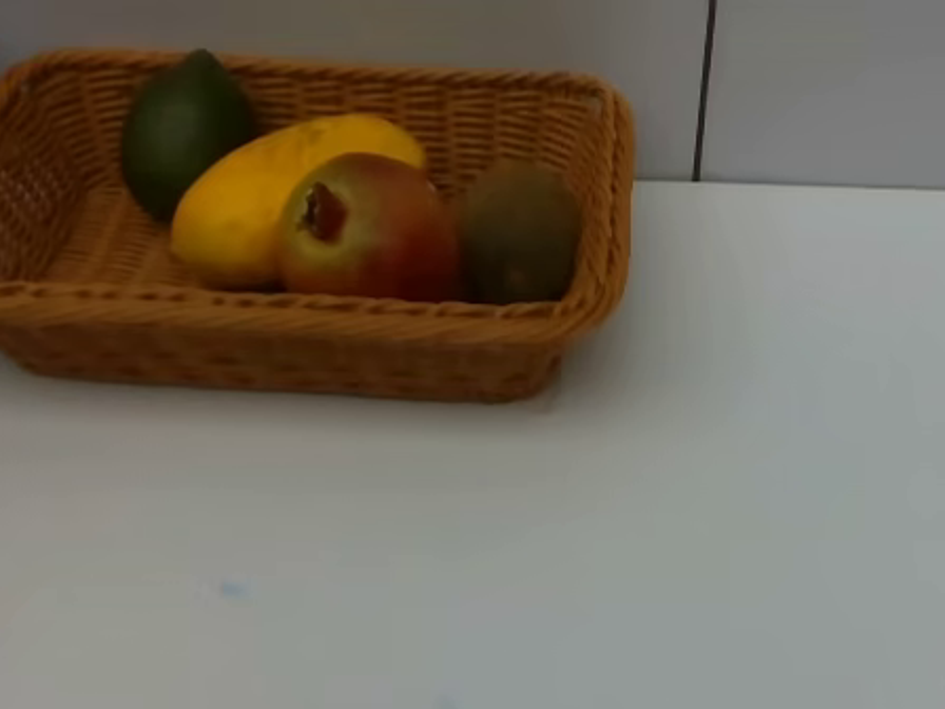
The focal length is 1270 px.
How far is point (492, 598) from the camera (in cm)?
48.4
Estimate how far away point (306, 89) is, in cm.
63.2
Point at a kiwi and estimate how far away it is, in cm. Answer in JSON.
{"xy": [517, 216], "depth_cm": 55.2}
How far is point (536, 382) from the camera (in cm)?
54.7
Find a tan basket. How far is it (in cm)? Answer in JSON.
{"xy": [39, 252], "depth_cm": 60.5}
